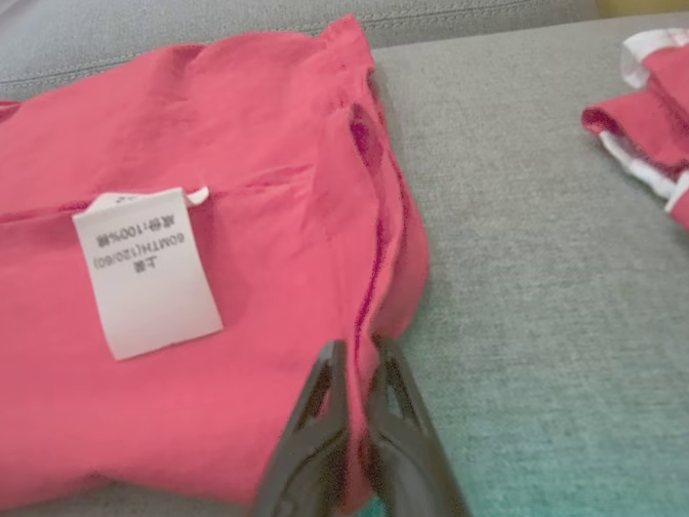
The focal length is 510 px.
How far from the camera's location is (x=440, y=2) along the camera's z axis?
1.277ft

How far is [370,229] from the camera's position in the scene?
122 millimetres

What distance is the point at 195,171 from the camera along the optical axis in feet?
0.563

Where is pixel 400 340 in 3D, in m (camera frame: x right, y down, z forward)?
(0.013, 0.018, 0.112)

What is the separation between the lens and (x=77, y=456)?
9.2cm

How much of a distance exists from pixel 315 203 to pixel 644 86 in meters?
0.109

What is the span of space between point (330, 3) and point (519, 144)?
29.2 centimetres

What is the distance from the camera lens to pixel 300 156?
0.549ft

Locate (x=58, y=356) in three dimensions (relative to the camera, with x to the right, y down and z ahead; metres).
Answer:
(-0.067, 0.023, 0.117)

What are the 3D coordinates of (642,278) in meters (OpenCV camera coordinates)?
(0.070, 0.005, 0.116)

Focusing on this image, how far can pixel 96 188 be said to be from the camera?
6.69 inches

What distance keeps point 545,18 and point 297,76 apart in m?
0.260

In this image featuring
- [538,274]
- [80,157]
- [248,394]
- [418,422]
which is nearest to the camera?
[418,422]

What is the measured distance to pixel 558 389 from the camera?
0.098 meters

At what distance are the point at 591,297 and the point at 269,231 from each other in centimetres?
8.2

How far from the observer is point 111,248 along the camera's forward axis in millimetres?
113

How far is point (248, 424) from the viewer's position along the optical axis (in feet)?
0.303

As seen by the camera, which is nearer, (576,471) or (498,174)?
(576,471)

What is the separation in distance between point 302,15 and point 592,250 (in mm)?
344

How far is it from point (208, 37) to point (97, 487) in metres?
0.384

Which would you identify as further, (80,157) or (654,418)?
(80,157)

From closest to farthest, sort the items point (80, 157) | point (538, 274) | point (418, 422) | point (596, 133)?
1. point (418, 422)
2. point (538, 274)
3. point (596, 133)
4. point (80, 157)

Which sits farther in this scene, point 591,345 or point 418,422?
point 591,345
